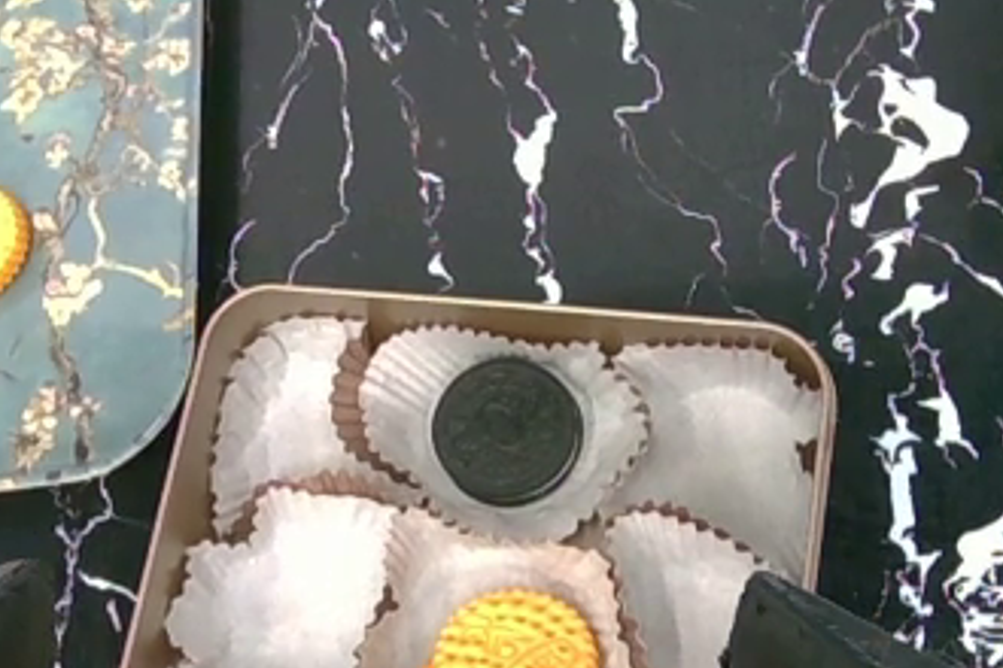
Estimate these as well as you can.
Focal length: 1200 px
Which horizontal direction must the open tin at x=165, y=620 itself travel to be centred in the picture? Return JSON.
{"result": "right"}

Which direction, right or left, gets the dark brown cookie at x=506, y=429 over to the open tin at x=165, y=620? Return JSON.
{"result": "left"}

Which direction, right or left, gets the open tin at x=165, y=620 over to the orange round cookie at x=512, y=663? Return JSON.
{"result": "right"}

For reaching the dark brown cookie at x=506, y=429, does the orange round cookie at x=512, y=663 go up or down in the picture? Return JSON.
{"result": "up"}

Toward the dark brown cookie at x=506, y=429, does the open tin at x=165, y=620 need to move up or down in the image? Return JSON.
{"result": "up"}

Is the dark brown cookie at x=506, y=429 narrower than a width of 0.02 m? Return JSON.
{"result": false}

